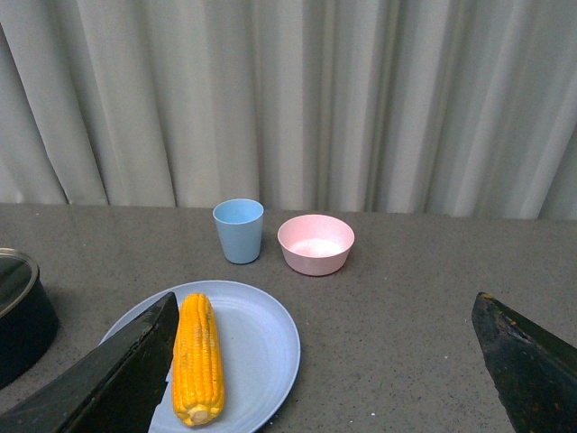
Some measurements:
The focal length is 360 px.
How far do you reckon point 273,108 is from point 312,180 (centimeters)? 15.7 centimeters
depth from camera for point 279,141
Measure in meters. 0.668 meters
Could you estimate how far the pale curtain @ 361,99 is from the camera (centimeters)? 61.9 centimeters
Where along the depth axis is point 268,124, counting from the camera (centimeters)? 66.2 centimeters
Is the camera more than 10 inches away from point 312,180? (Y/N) Y
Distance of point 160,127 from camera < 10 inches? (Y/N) N
